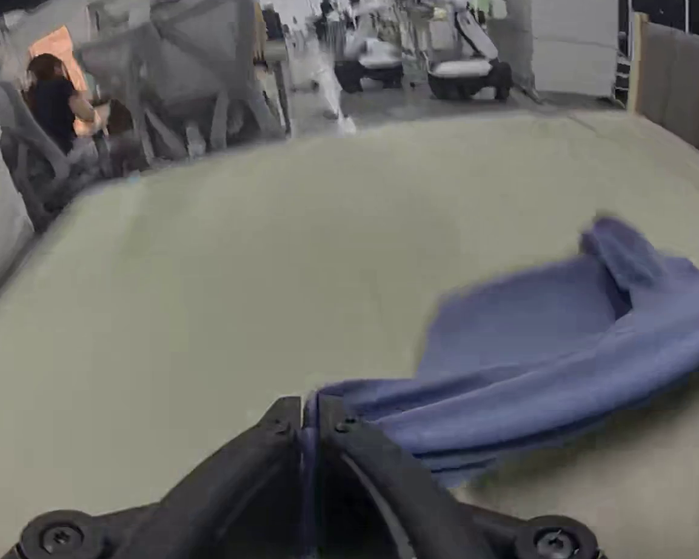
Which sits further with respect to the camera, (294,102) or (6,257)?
(294,102)

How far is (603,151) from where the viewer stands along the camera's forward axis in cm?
67.1

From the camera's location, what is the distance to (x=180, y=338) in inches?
15.63

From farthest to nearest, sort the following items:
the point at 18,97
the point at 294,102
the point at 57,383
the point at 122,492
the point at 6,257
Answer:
1. the point at 294,102
2. the point at 18,97
3. the point at 6,257
4. the point at 57,383
5. the point at 122,492

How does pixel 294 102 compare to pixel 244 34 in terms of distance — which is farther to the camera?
pixel 294 102

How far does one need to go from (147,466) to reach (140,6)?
913 millimetres

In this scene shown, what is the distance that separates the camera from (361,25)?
2.830 m

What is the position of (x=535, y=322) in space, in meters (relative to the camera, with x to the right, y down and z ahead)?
(0.204, 0.049, 0.345)

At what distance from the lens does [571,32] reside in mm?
2075

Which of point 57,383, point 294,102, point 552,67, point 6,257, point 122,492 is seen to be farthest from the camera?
point 294,102

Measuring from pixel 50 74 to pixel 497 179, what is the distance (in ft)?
5.916

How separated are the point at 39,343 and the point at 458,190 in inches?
30.33

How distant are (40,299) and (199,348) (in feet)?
1.439

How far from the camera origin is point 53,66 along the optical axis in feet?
3.173

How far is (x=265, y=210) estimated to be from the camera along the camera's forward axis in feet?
1.998

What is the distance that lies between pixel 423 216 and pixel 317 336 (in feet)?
0.900

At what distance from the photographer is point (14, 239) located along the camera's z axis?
2.048ft

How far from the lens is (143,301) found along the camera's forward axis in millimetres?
456

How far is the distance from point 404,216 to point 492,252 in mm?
156

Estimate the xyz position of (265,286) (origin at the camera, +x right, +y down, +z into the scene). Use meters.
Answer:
(-0.113, 0.010, 0.454)

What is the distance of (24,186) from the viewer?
3.008 ft

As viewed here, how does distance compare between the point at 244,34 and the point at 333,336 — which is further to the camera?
the point at 244,34

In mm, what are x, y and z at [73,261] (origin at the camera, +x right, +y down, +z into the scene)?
(-584, -29, 576)
